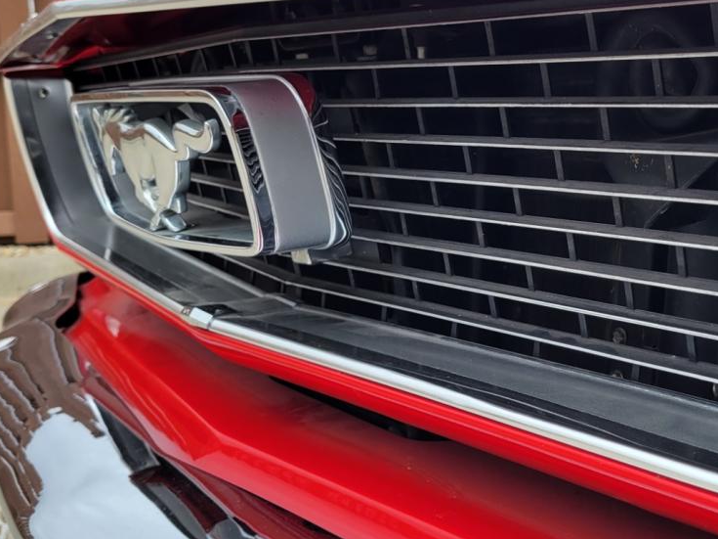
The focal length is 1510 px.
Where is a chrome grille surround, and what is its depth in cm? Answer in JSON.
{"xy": [683, 278], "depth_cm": 95.1}
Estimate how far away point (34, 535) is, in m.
1.149
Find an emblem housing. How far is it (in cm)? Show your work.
Position in the image: (233, 157)
Edges: (73, 126), (344, 194)
Size in pixels = sqrt((344 - 73)^2 + (194 - 126)^2) = 279 px
Real size ≈ 22.0 cm
Depth = focal length * real size / size in pixels = 1510 * 22.0 / 279 = 119.1 cm
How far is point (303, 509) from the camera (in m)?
1.049
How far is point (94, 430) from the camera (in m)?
1.241
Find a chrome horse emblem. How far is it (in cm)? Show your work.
Position in the image: (153, 158)
Edges: (111, 108), (188, 225)
Size in pixels = sqrt((188 - 111)^2 + (225 - 108)^2) = 140 px
Real size ≈ 11.7 cm
Depth = focal length * real size / size in pixels = 1510 * 11.7 / 140 = 126.2 cm
